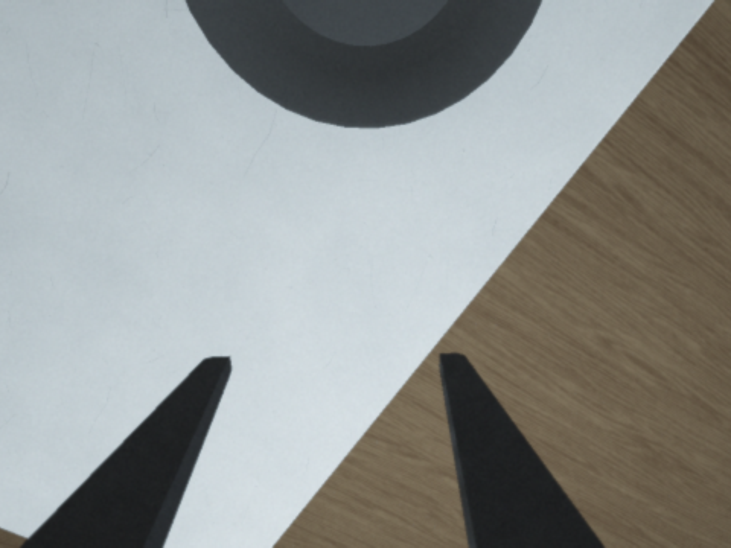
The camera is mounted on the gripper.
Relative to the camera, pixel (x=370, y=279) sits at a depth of 0.37 m.
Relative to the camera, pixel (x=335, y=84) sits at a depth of 0.31 m.
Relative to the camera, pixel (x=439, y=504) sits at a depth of 1.68 m.
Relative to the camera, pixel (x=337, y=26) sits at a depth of 0.31 m.
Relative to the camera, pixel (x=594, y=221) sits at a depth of 1.34 m.
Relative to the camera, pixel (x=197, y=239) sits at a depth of 0.36 m.
